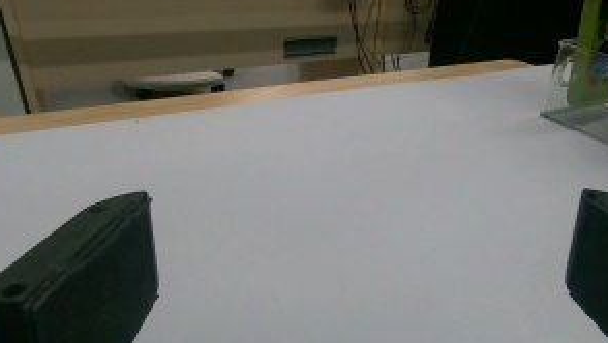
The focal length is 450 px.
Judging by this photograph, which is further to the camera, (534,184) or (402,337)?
(534,184)

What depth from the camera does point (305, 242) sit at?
247 millimetres

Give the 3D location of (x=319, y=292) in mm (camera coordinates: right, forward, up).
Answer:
(8, 215, -58)

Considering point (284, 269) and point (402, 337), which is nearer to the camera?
point (402, 337)

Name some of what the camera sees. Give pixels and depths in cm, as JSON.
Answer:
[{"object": "case", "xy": [602, 32], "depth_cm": 40.2}]

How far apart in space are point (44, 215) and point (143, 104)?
22.0 cm

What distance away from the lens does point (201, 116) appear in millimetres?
396

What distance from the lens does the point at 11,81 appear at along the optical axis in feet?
3.999

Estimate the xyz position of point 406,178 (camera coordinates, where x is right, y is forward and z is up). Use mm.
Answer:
(73, 318, -5)

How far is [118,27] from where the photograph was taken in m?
1.304

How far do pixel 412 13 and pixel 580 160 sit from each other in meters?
1.508

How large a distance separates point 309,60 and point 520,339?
4.982 feet

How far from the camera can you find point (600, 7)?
39.2 cm

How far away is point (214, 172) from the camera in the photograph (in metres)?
0.312

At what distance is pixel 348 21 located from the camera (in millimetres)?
1624

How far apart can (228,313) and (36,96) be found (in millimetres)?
1327

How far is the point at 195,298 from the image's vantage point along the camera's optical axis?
0.207 metres

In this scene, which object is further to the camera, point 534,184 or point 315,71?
point 315,71
